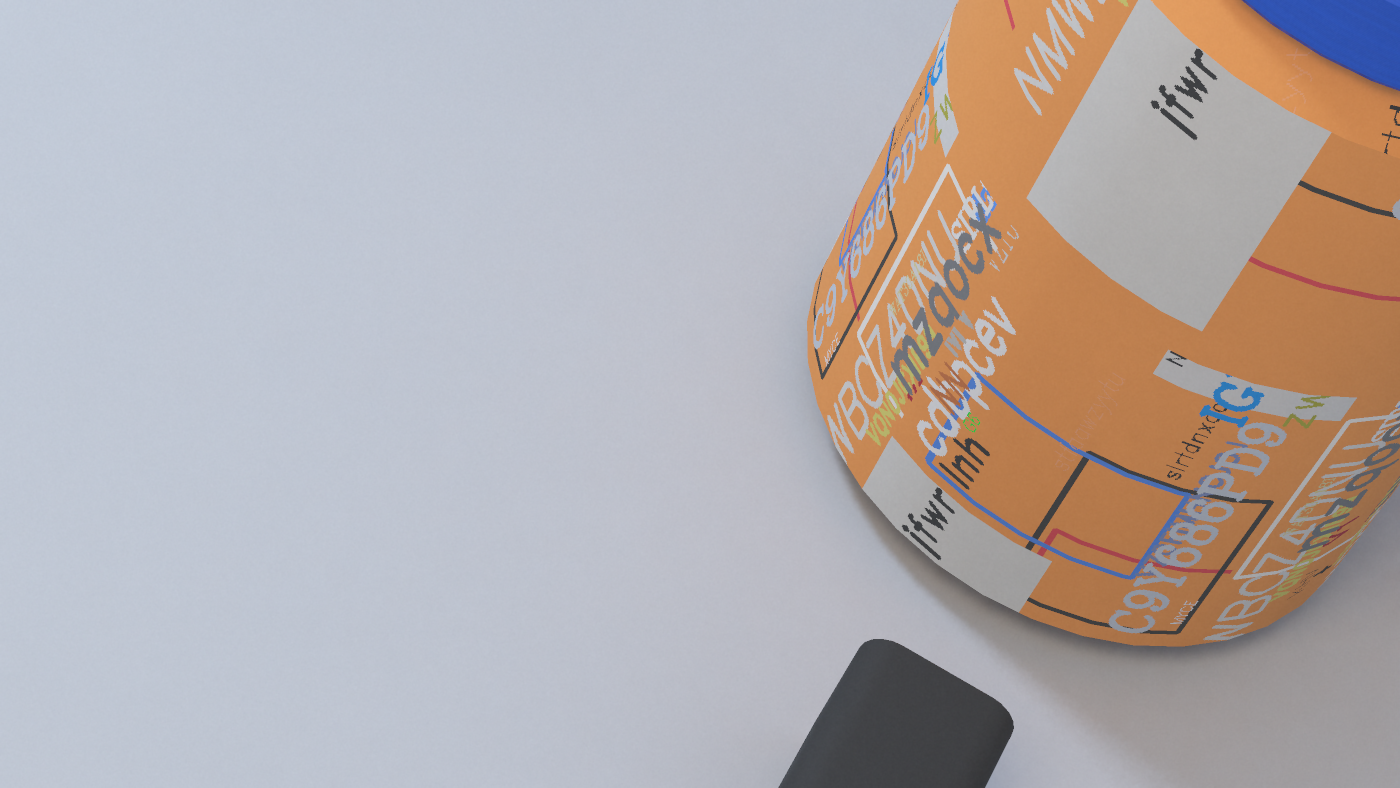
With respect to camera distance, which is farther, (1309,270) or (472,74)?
(472,74)

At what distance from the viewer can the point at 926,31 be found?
0.564 metres

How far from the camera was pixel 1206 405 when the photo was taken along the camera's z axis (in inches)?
17.73

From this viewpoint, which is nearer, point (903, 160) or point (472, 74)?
point (903, 160)

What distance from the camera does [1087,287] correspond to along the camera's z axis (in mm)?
445

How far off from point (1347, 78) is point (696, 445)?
0.122 m

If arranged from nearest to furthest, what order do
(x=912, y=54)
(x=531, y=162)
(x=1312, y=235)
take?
1. (x=1312, y=235)
2. (x=531, y=162)
3. (x=912, y=54)

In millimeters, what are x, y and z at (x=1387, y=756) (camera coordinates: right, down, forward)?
(98, 51, 500)

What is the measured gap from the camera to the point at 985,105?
451mm

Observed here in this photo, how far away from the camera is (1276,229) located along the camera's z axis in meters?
0.426

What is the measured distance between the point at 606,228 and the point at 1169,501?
3.93 inches

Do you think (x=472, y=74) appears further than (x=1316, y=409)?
Yes

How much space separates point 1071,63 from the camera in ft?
1.418

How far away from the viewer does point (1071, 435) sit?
462mm

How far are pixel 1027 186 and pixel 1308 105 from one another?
0.148 feet

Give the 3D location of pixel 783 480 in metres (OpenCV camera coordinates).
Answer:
(0.012, 0.012, 0.498)

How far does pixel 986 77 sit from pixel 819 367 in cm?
6.5

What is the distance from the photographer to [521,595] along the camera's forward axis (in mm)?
472

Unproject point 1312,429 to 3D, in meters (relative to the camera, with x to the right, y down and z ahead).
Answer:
(0.079, 0.005, 0.454)

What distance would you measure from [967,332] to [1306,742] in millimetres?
83

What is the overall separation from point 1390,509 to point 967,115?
0.378 ft

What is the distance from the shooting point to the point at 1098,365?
45.2 centimetres

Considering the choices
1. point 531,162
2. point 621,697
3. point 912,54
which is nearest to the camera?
point 621,697
